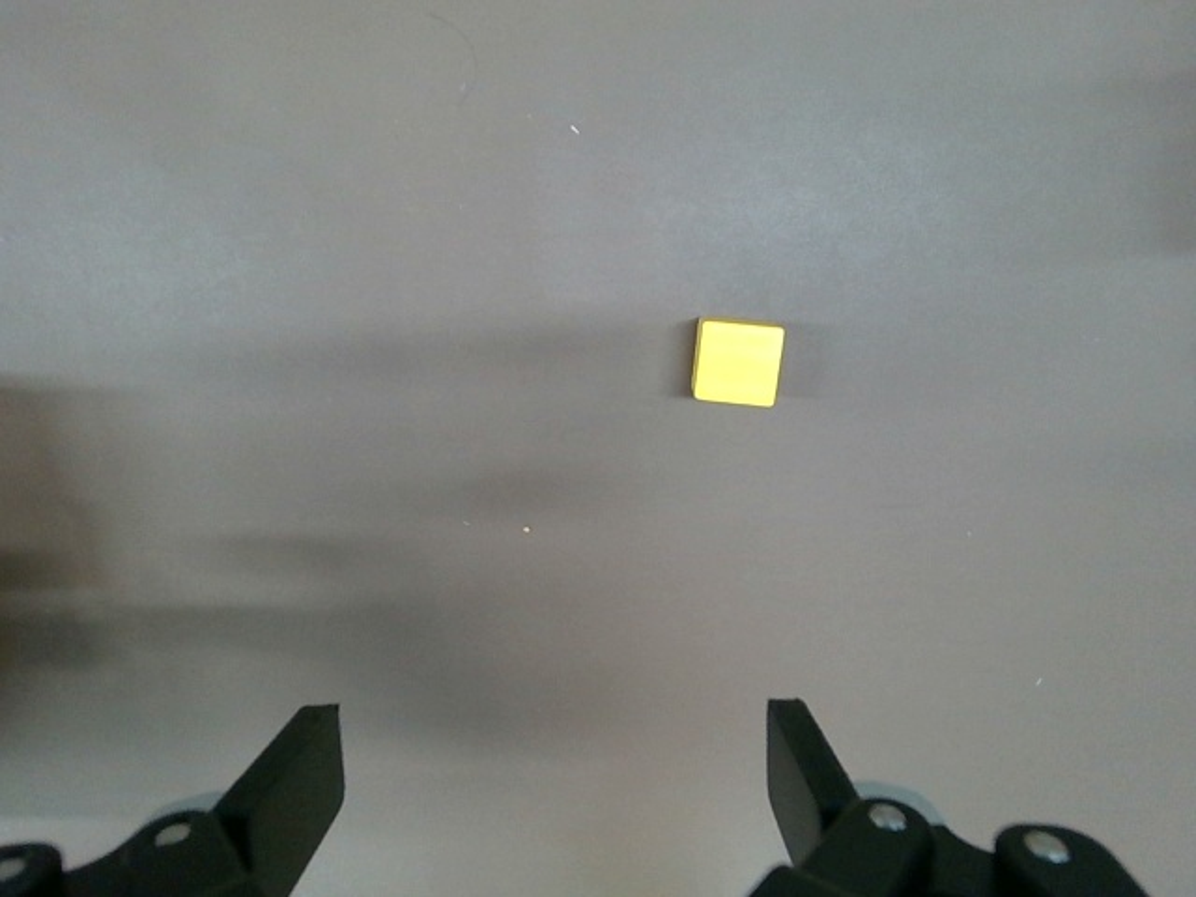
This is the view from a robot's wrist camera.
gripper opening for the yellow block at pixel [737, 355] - 5.1 cm
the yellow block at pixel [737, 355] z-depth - 44.4 cm
